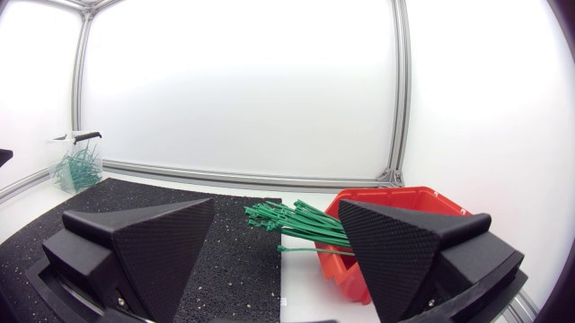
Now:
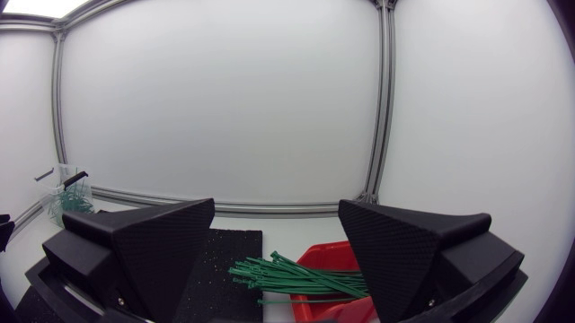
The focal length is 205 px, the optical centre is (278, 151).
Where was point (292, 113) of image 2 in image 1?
[314, 82]
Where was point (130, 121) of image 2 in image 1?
[152, 90]
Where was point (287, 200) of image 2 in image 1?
[308, 174]
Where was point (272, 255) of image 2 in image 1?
[296, 203]
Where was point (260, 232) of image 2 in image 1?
[279, 200]
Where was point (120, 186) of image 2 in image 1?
[133, 158]
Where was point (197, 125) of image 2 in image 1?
[219, 92]
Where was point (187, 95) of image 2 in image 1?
[212, 63]
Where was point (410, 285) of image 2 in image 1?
on the gripper
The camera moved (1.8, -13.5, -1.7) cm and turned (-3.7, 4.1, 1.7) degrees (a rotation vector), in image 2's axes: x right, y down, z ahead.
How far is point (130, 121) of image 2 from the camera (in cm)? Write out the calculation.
Match in image 1: (152, 90)
Lens distortion: too large to triangulate
Estimated depth ≈ 55.9 cm
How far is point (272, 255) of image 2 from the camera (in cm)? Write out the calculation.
Match in image 1: (296, 203)
Lens distortion: too large to triangulate
Estimated depth ≈ 35.7 cm
